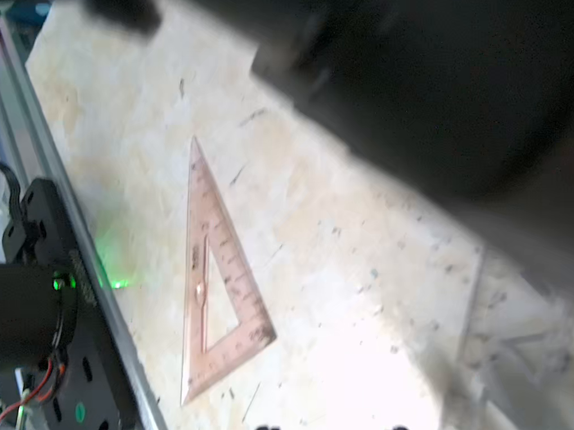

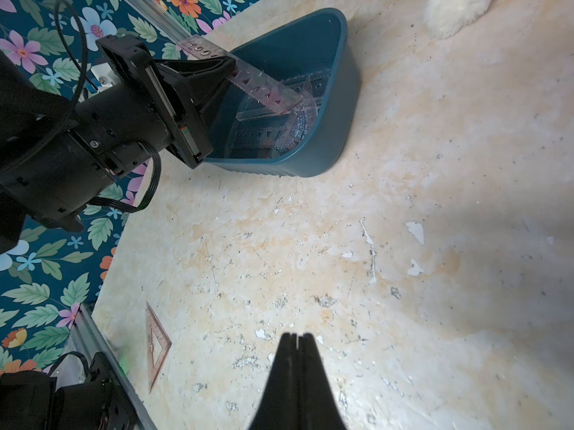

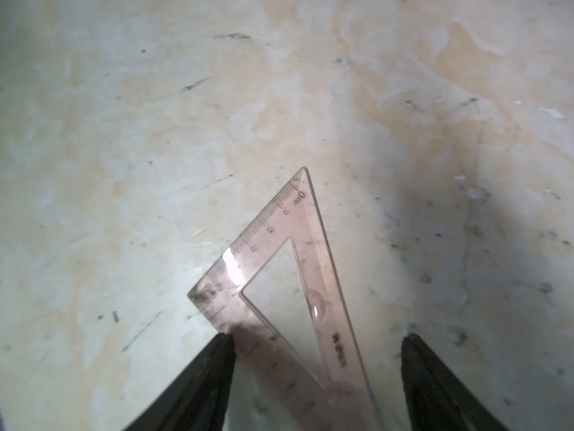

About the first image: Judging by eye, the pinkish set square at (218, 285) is 7.8 in from the camera.
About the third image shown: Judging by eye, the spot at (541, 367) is 3.4 in from the camera.
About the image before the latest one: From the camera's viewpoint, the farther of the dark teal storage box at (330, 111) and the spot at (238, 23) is the spot at (238, 23).
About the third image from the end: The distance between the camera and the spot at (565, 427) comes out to 4.1 in.
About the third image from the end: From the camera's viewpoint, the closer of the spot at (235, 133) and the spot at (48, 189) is the spot at (235, 133).
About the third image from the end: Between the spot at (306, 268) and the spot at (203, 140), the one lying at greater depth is the spot at (203, 140).
